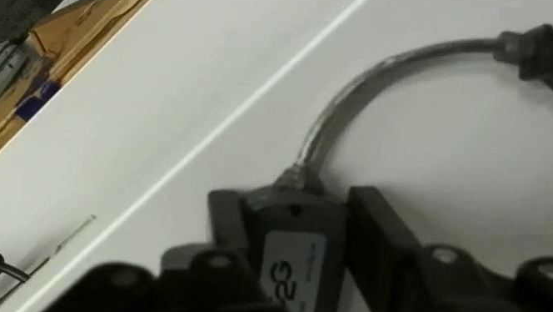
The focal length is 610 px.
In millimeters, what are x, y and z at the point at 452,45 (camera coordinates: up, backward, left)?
(29, -172, -46)

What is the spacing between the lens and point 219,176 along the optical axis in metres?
0.177

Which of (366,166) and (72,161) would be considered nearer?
(366,166)

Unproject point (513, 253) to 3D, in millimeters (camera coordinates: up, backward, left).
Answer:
(-30, -192, -70)

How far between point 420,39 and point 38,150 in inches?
15.35

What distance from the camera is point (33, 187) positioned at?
49.2 cm

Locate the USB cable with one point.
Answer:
[301, 213]

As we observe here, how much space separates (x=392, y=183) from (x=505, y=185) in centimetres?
3.3

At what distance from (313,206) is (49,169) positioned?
0.384 metres

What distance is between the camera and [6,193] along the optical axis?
1.605 feet

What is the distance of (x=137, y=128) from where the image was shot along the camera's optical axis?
1.630 feet

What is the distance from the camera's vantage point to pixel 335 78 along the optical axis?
174 millimetres

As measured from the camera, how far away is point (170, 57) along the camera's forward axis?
0.486 metres

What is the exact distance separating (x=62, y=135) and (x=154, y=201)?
34.0 cm

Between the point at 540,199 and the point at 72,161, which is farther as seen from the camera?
the point at 72,161

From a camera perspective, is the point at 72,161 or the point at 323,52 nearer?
the point at 323,52

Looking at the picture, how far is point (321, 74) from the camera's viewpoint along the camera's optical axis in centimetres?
17.3

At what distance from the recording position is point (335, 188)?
0.181m
